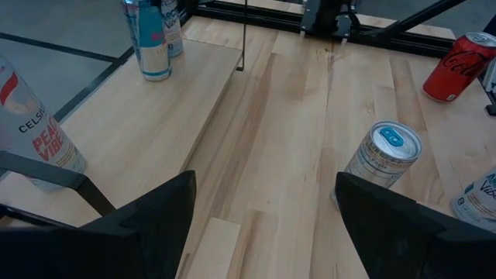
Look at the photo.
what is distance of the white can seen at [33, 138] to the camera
23.7 cm.
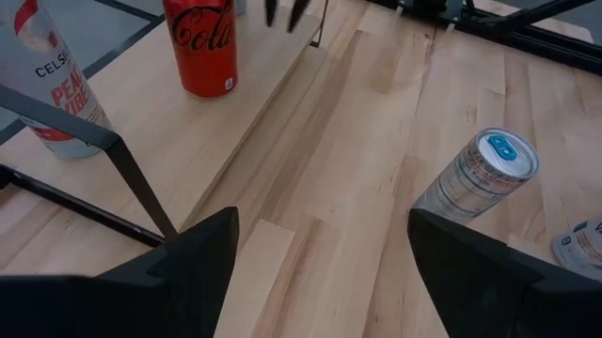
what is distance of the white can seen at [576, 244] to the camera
32.5 cm.
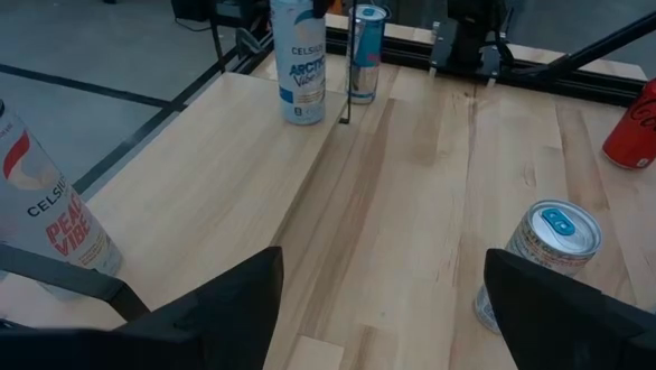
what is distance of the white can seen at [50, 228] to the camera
24.3 cm.
